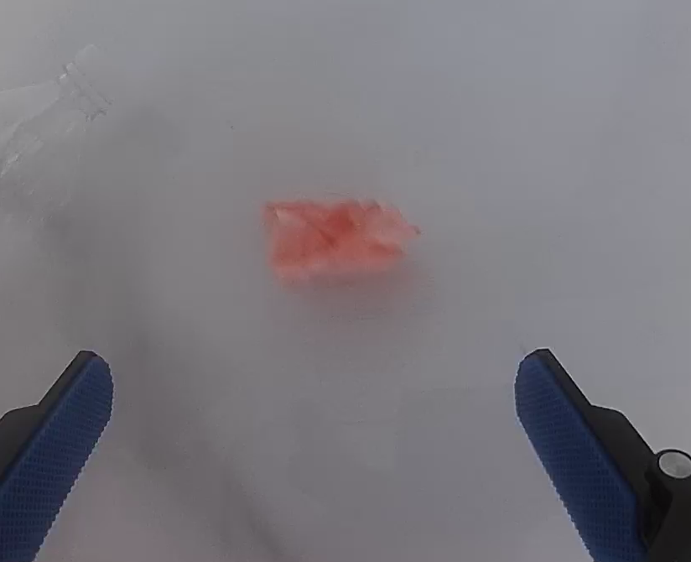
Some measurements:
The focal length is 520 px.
Need depth of the red wrapper from the camera. (Unit: centimeters)

17.9 cm.

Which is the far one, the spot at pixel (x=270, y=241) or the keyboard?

This photo doesn't show any keyboard.

The spot at pixel (x=224, y=398) vs the spot at pixel (x=126, y=2): is the first one farther from the camera? True or false?

False.

Where in the image do you see the bottle, and how far from the camera (in centimeters)?

(x=25, y=131), 25.7 cm

Report the depth value at the spot at pixel (x=156, y=522). (Unit: centimeters)

18.0 cm.

